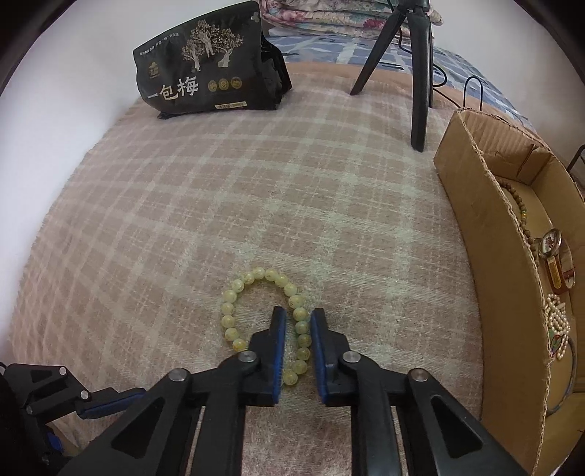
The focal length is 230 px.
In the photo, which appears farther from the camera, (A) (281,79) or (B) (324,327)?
(A) (281,79)

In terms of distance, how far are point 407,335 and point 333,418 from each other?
62 millimetres

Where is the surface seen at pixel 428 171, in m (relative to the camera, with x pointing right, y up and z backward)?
(0.118, 0.073, -0.163)

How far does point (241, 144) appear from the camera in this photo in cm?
20.0

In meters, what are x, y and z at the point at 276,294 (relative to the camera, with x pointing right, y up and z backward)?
(-0.010, -0.023, -0.130)

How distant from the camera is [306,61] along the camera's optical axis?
1.149 feet

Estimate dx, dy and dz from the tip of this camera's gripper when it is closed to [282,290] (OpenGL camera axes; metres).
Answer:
(-0.008, 0.015, -0.001)

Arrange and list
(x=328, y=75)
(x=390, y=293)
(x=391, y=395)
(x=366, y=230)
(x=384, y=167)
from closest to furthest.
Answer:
(x=391, y=395) < (x=390, y=293) < (x=366, y=230) < (x=384, y=167) < (x=328, y=75)

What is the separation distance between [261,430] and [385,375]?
78mm

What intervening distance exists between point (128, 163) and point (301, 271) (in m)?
0.281

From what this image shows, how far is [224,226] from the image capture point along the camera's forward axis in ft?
0.513

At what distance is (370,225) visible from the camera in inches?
5.66

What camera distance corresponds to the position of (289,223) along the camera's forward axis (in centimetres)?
15.1

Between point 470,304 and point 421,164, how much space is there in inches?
5.03

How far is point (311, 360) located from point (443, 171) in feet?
0.557

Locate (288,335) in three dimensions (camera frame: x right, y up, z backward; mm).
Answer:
(-3, -45, -119)

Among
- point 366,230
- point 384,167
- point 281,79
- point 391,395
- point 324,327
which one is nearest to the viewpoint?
point 391,395

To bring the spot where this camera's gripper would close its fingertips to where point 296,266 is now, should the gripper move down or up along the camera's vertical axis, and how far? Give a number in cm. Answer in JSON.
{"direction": "up", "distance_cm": 2.9}

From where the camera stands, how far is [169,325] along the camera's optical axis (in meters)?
0.128

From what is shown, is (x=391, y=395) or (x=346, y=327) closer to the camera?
(x=391, y=395)

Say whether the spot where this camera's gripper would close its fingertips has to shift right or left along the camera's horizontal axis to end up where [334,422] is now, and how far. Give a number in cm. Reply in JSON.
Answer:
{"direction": "right", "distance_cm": 2.1}

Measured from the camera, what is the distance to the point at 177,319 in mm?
129

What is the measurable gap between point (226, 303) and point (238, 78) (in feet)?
0.801

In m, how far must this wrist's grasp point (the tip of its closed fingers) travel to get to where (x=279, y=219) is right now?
0.067

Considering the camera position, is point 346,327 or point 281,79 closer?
point 346,327

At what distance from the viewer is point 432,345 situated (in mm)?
104

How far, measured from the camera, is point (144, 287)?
142 mm
